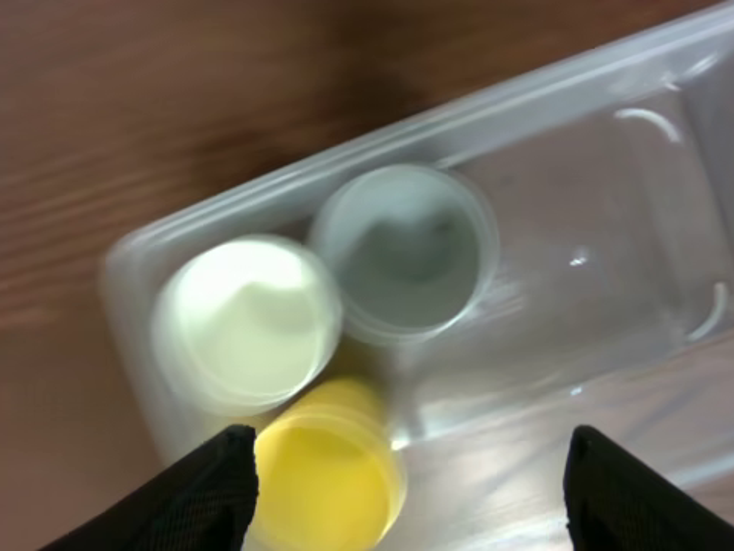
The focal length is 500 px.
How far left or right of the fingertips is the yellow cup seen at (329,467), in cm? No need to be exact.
Best guess: 3 cm to the left.
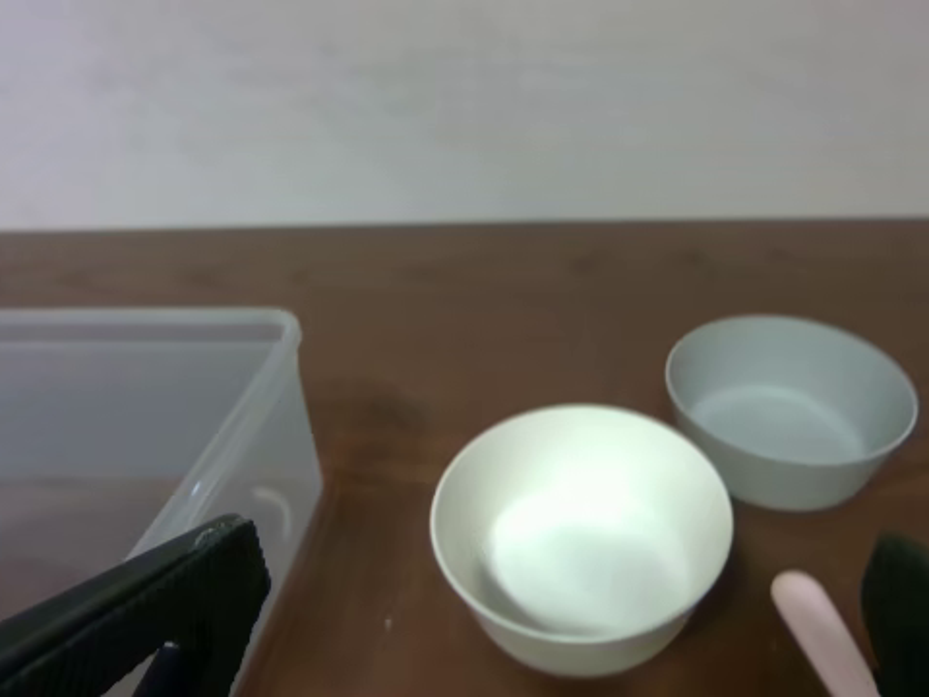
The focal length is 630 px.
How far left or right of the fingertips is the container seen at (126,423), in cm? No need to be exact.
Best guess: 21 cm to the left.
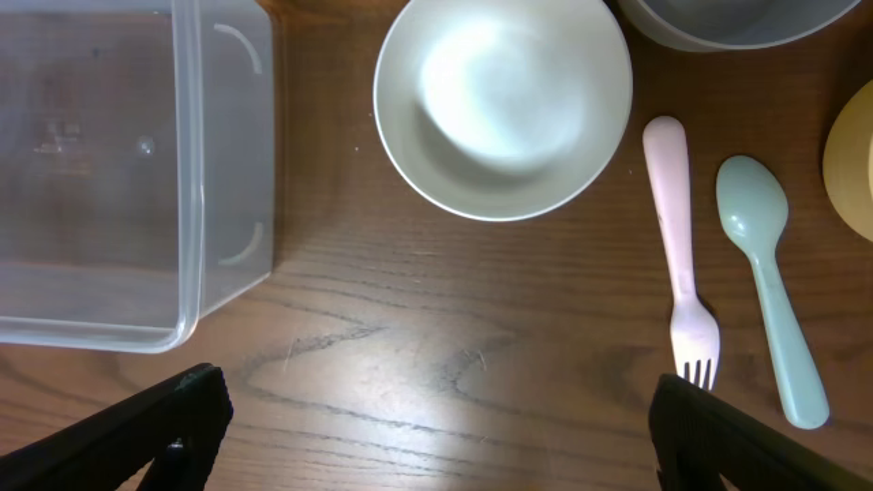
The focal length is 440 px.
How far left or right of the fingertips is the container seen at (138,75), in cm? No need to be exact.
Best guess: 18 cm to the left.
